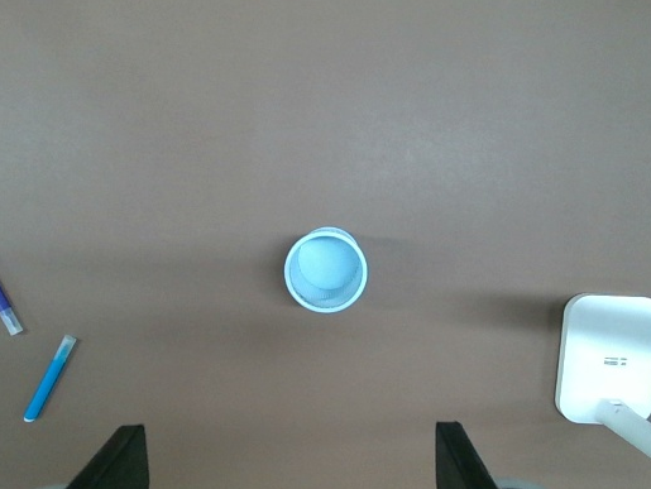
Question: Tell me how far into the scene the surface at (502,120) sits, measured from the camera.
Answer: 59.9 cm

Question: Work out how far the surface at (180,483) is from the camera's viewpoint.
Answer: 66.2 cm

Question: How much distance lies between the surface at (502,120) and the blue cup at (288,271), point to point?
Answer: 31.8 cm

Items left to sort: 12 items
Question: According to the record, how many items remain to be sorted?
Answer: 12 items

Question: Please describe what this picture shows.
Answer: The picture is a view from above of a brownish-grey surface holding a light blue cup, two capped pens or markers at the left, and a white device with rounded corners at the right, with dark gripper fingers at the bottom edge.

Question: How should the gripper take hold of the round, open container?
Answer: It should grasp the container gently by its rim or opposite sides so that it does not deform or tip over.

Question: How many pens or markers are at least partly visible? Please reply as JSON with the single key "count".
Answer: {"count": 2}

